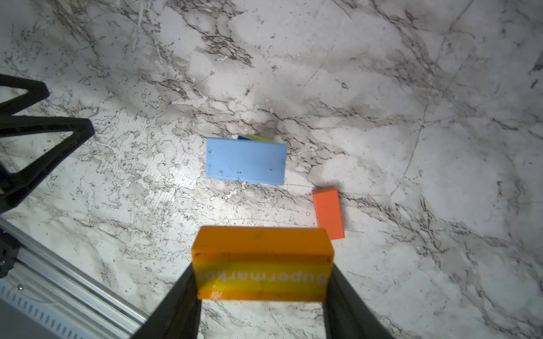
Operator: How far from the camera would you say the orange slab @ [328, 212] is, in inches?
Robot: Around 9.1 in.
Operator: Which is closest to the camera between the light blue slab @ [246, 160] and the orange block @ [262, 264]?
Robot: The orange block.
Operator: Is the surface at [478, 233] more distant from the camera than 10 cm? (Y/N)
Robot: Y.
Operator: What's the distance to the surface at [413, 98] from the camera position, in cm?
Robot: Around 21.7 cm.
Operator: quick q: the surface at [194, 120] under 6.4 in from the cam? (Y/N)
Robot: N.
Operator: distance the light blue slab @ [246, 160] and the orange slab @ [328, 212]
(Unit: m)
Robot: Around 0.142 m.
